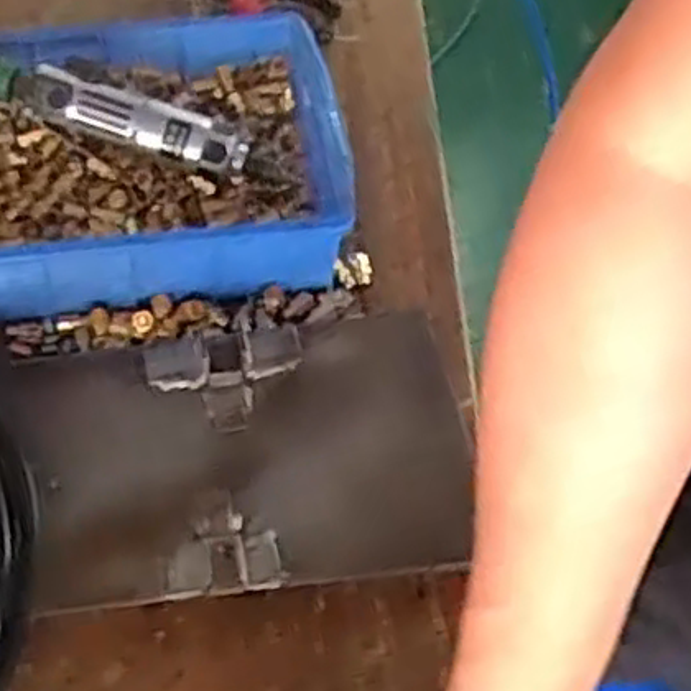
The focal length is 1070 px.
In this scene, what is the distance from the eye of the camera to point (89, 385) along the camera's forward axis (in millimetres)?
668

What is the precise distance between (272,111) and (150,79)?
0.093m

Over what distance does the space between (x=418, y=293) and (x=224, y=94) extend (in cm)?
20.7

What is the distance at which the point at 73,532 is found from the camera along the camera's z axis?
621 mm

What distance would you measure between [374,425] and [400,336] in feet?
0.230

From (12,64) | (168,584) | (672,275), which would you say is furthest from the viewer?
(12,64)

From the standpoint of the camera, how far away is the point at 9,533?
23.98 inches

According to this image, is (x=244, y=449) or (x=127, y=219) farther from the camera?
(x=127, y=219)

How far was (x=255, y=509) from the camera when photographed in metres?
0.646

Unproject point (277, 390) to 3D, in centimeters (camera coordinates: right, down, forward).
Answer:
(-4.4, 2.9, 68.5)

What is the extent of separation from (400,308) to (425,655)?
24.3cm

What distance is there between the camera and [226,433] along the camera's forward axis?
0.664 meters

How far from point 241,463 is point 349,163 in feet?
0.682

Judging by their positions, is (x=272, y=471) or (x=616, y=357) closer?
(x=616, y=357)

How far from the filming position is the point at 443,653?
612 millimetres

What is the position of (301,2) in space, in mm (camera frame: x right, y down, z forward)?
(-37, -284, 889)

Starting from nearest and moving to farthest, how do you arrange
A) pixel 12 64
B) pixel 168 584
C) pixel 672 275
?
1. pixel 672 275
2. pixel 168 584
3. pixel 12 64

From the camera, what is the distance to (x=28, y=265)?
0.654 m

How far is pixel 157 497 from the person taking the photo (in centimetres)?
63.5

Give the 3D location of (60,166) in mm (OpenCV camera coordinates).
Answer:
(-201, -126, 737)

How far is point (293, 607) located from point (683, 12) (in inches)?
15.37

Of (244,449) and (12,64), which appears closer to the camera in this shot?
(244,449)

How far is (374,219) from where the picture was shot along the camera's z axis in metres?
0.775
